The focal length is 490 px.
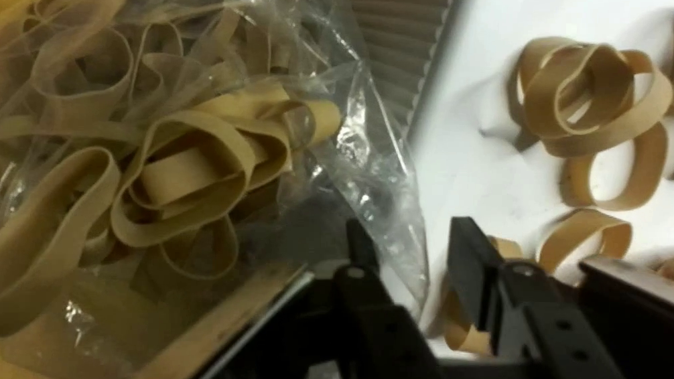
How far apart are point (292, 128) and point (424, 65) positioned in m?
0.058

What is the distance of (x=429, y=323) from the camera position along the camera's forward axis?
21.3 cm

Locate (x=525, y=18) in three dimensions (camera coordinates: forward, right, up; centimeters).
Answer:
(17.9, 6.7, 6.1)

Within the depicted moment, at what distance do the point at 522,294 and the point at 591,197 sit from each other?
0.116m

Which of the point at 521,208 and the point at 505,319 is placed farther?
the point at 521,208

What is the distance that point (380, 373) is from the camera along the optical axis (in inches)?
3.25

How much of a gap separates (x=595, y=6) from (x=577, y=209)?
0.277ft

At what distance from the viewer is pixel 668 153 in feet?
0.739

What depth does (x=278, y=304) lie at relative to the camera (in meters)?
0.111

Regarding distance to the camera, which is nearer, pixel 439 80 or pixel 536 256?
pixel 439 80

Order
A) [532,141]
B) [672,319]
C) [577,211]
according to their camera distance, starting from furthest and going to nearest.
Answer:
[577,211]
[532,141]
[672,319]

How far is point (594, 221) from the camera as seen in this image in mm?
214

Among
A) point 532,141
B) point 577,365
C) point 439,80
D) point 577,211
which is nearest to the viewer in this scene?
point 577,365

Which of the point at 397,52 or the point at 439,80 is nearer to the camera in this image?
the point at 439,80

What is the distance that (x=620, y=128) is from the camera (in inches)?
6.91

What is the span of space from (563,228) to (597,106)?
57mm

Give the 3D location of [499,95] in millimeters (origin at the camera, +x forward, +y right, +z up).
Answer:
(186, 61, 35)

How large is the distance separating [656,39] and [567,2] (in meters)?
0.049

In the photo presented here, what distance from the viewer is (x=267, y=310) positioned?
0.357ft

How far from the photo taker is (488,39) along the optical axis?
177 mm

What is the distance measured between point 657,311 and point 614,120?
8.7 centimetres

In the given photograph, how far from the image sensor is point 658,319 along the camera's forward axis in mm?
108

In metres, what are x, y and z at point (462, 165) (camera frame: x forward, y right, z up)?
(0.191, 0.049, 0.009)
